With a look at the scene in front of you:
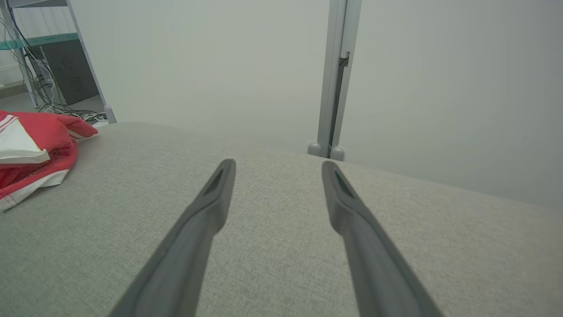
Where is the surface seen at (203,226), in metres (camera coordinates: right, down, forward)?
(-0.027, 0.024, 0.077)

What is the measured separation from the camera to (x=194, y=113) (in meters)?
0.82

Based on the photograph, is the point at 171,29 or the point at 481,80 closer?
the point at 481,80

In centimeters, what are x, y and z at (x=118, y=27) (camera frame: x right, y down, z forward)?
(-57.8, -46.2, 75.5)

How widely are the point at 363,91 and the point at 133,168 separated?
521mm

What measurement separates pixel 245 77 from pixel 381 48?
1.229 ft

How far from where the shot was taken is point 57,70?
158.4 centimetres

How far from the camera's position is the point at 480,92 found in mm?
457

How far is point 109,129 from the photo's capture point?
496 mm

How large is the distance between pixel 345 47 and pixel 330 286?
518mm

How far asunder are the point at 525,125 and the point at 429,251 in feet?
1.53

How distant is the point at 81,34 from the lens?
84.6 centimetres

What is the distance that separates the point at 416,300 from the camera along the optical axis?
0.05 metres

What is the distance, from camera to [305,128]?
0.67 m

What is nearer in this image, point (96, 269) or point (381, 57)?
point (96, 269)

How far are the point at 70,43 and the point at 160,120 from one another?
1.56 metres

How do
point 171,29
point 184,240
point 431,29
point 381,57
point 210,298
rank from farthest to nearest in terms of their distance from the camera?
point 171,29, point 381,57, point 431,29, point 210,298, point 184,240

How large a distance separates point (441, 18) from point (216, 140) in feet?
1.69

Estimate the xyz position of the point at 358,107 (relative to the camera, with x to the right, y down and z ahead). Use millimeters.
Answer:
(202, -134, 582)

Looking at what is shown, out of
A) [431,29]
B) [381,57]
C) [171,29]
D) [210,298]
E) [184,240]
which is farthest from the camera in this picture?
[171,29]

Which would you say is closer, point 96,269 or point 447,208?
point 96,269

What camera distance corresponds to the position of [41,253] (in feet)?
0.71

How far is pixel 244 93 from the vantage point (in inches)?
27.24
